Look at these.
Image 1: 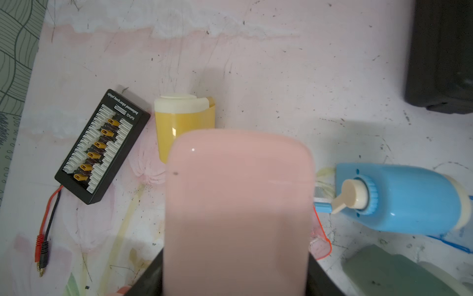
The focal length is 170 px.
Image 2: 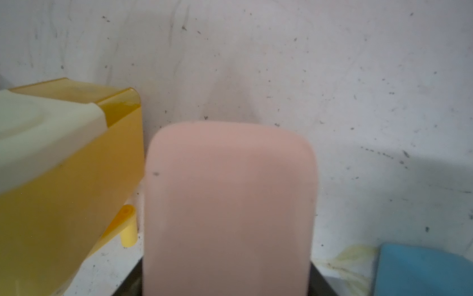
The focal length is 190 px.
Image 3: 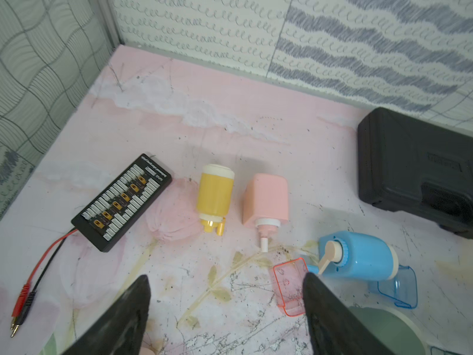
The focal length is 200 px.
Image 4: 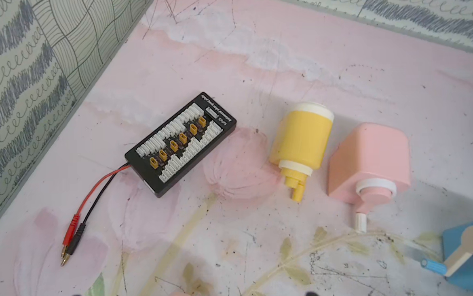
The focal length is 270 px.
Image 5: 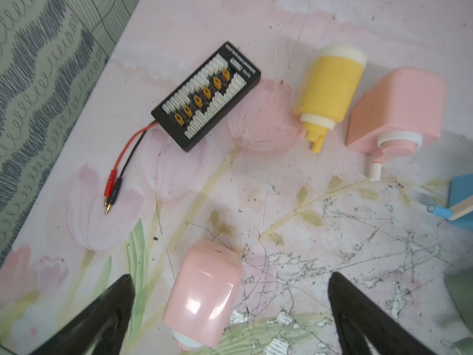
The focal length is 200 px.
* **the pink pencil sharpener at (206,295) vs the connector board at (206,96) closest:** the pink pencil sharpener
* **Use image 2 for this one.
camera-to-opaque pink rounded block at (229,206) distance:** 0.054 m
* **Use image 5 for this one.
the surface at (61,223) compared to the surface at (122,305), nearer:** the surface at (122,305)
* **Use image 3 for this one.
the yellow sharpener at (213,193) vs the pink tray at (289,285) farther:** the pink tray
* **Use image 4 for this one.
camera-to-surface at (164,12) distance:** 0.484 m
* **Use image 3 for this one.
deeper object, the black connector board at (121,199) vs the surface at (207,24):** the surface at (207,24)
